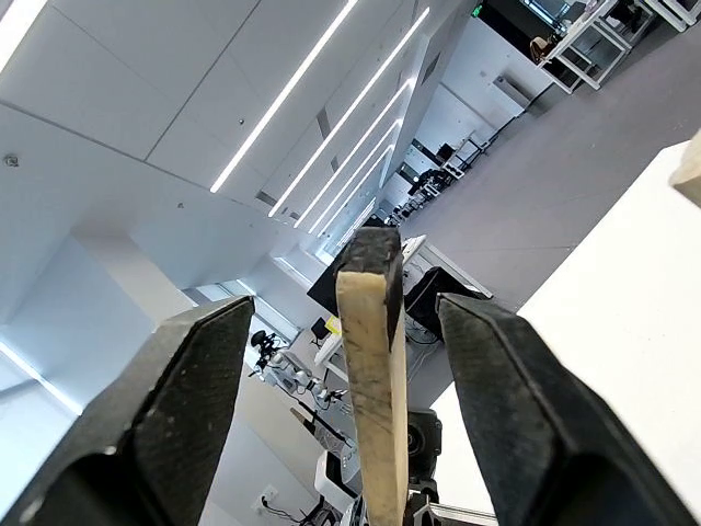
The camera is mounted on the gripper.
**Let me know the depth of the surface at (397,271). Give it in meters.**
0.082 m

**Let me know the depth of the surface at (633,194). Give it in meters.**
0.574 m

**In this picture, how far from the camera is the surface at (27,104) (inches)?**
62.9 in

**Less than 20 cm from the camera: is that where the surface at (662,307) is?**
no

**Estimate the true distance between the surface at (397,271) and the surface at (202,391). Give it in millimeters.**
51 mm

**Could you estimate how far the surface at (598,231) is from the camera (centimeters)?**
58.9 cm

